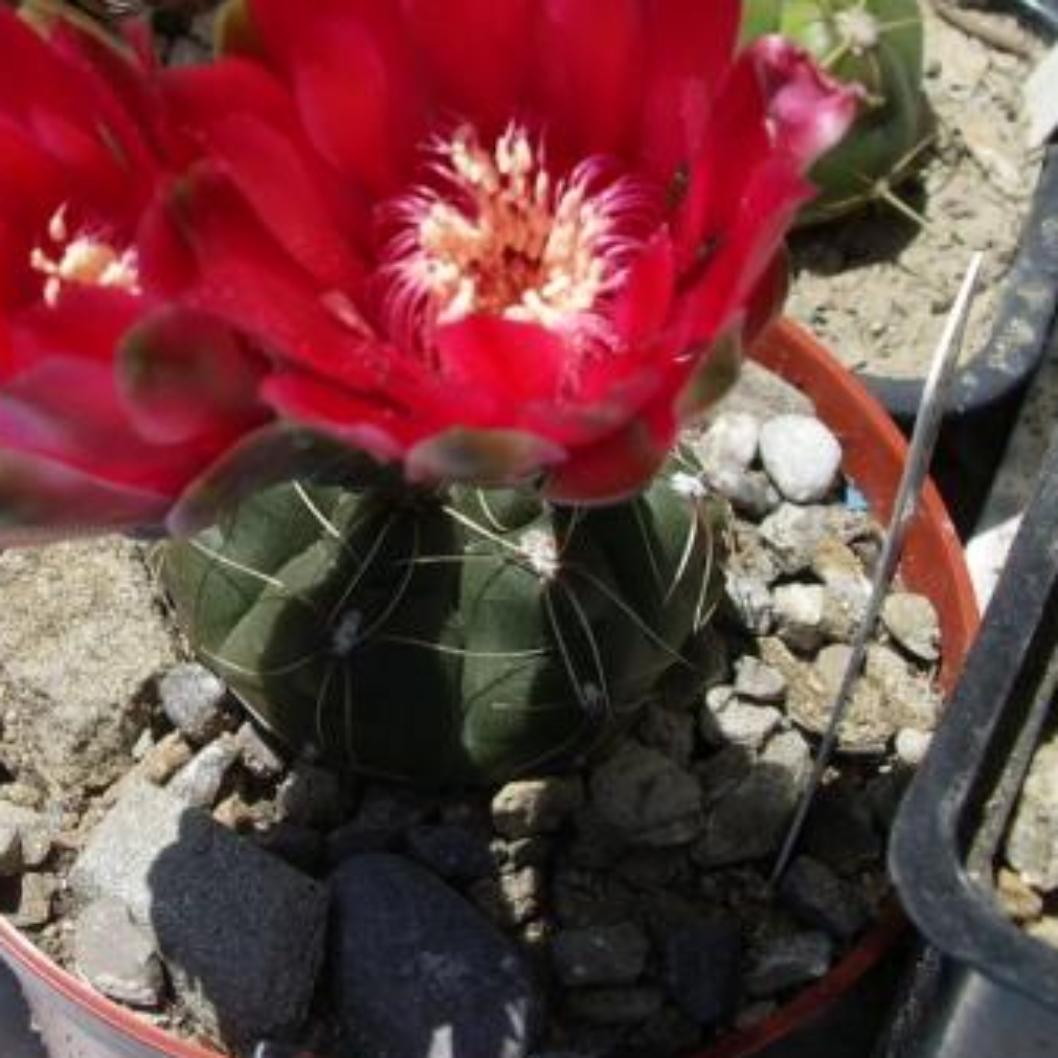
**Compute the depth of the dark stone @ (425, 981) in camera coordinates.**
27.5 centimetres

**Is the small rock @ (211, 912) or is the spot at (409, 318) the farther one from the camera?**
the small rock @ (211, 912)

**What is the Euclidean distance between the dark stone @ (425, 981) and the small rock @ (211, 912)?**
1.8 centimetres

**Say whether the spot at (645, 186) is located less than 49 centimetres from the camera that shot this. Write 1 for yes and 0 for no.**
1

